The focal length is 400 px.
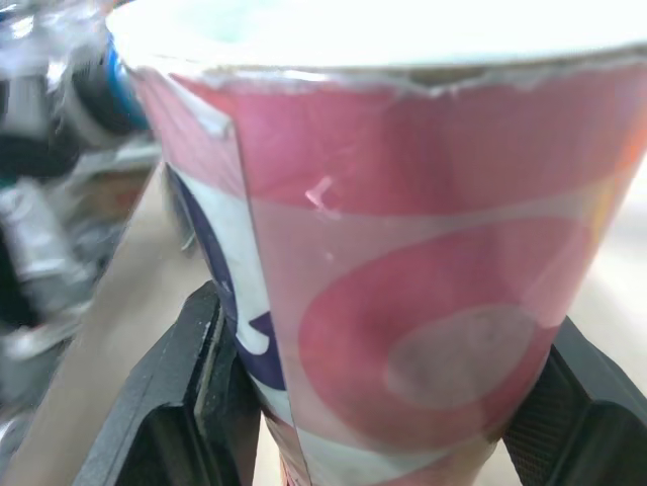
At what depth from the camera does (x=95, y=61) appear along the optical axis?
255 mm

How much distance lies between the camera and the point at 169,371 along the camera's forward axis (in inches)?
2.36

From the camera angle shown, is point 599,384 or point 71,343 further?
point 71,343

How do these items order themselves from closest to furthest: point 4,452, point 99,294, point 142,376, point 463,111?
point 463,111, point 142,376, point 4,452, point 99,294

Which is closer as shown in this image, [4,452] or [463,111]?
[463,111]

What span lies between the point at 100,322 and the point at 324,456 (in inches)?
10.10

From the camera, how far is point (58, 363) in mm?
243

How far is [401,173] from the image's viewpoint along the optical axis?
0.043 m

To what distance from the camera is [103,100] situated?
262 millimetres

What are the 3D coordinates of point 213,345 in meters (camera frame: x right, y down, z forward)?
(-0.018, 0.017, 0.064)

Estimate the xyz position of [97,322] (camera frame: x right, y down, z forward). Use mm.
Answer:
(-156, 55, 267)

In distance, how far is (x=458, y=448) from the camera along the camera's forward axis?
0.062 meters

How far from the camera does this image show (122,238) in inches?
13.70

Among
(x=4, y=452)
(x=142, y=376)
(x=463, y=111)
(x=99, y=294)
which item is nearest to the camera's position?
(x=463, y=111)

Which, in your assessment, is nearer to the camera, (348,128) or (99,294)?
(348,128)

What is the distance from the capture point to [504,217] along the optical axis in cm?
4.8

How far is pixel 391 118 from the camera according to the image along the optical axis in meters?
0.040

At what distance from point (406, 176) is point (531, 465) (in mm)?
55

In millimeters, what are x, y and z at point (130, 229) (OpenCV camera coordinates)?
(-178, -12, 358)

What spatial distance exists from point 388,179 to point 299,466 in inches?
2.14
